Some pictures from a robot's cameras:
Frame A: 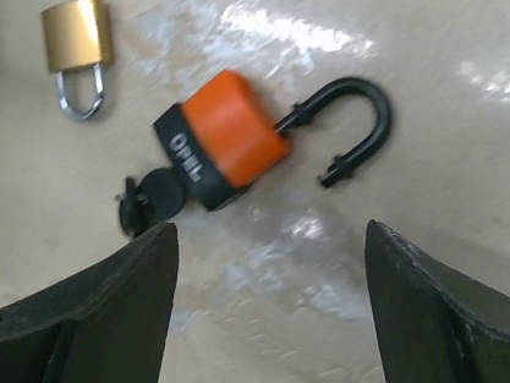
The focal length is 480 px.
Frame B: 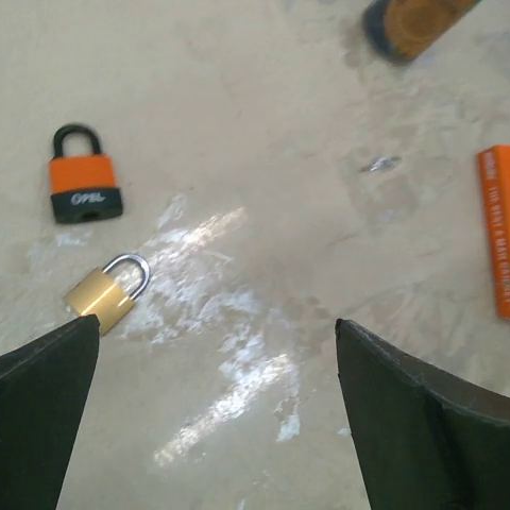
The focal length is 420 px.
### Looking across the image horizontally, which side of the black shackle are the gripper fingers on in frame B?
right

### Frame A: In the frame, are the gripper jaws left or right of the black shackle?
left

